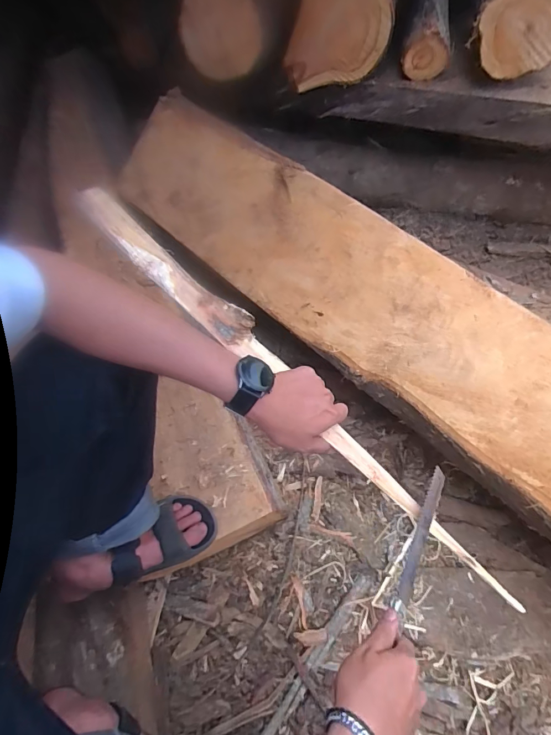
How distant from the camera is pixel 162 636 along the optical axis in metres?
0.795

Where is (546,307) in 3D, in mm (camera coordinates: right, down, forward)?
(647, -143, 949)

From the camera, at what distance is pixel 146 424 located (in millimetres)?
473

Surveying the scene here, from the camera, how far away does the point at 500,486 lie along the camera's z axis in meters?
0.675

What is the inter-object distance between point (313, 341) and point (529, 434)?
0.403 meters

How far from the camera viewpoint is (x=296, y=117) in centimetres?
119.2

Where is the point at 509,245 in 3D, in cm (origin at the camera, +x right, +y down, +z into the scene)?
(69.8, -36.4, 118.8)

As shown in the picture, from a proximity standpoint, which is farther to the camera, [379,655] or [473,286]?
[473,286]

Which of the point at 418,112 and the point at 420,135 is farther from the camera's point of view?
the point at 420,135

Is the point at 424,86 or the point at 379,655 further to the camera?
the point at 424,86

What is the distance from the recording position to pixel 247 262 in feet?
2.781

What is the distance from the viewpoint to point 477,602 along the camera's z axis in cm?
77.8

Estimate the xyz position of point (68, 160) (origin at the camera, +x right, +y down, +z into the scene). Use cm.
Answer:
(-67.5, -67.5, 129.9)

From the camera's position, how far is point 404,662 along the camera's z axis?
370 millimetres

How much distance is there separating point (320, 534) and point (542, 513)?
0.422 meters

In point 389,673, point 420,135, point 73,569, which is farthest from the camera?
point 420,135

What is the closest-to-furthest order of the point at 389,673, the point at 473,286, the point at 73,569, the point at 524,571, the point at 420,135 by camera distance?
the point at 389,673
the point at 73,569
the point at 473,286
the point at 524,571
the point at 420,135

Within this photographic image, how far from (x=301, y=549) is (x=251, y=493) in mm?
239

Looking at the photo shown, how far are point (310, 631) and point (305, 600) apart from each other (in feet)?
0.179

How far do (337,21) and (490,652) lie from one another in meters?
1.324

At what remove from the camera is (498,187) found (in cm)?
117.4

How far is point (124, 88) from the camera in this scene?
4.241ft

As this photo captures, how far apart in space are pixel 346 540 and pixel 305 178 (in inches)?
30.01
